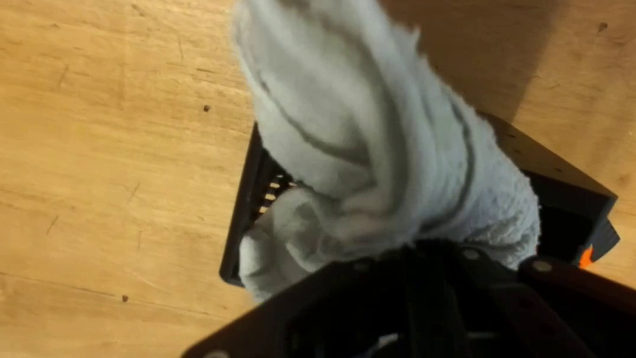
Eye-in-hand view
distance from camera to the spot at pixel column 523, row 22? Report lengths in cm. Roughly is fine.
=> Close to 25 cm.
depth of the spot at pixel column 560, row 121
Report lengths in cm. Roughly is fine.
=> Estimated at 28 cm.
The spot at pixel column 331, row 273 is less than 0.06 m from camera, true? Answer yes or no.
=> no
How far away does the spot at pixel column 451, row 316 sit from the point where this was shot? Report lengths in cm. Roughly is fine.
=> It's 9 cm away.
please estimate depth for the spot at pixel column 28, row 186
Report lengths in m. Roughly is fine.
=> It's 0.32 m away.
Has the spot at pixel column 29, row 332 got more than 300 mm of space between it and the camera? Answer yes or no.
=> yes
